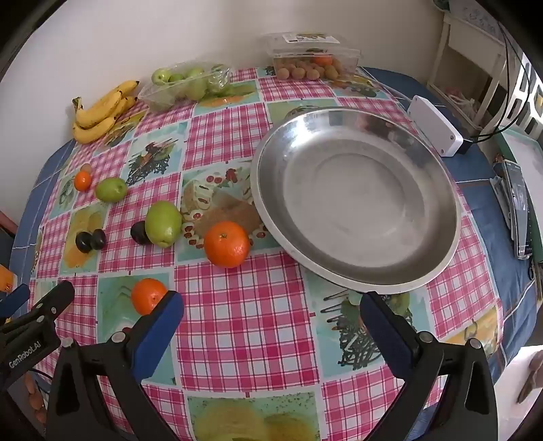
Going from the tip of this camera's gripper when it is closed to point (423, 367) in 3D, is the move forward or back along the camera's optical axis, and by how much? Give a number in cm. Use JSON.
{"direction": "back", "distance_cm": 8.8}

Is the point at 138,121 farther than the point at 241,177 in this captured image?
Yes

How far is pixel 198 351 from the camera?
6.05 inches

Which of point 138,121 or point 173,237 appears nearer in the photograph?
point 173,237

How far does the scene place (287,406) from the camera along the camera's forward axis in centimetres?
12.8

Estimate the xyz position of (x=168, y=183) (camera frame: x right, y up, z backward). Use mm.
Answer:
(-129, 62, -236)

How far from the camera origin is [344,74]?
1.026 feet

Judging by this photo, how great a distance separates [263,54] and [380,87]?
269 mm

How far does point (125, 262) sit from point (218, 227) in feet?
0.44

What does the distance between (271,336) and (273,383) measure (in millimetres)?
42

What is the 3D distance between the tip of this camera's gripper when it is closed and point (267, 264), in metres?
0.06

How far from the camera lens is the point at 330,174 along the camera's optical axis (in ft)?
0.72

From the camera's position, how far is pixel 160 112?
0.32m

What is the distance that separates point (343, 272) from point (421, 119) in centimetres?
30.9

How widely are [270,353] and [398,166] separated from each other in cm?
25.5

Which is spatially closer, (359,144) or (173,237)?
(173,237)

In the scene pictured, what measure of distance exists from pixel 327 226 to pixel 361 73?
0.43 m

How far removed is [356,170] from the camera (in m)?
0.22

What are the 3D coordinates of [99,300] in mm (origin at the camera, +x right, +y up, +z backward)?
(-204, -80, -177)

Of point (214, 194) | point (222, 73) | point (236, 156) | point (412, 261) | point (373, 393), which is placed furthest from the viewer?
point (222, 73)

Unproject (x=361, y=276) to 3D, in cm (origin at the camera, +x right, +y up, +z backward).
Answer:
(7.4, -3.6, -15.6)

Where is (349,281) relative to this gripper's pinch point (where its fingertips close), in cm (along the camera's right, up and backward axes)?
(5.6, 0.1, -1.1)

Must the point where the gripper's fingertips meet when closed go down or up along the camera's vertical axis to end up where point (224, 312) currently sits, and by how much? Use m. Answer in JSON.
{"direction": "down", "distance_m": 0.033}

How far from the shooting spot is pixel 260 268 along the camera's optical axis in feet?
0.60

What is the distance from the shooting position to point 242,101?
0.29 metres

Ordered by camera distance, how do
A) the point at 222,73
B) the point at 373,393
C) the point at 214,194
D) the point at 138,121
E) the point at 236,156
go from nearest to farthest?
the point at 373,393 < the point at 214,194 < the point at 236,156 < the point at 222,73 < the point at 138,121

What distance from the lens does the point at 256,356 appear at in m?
0.15
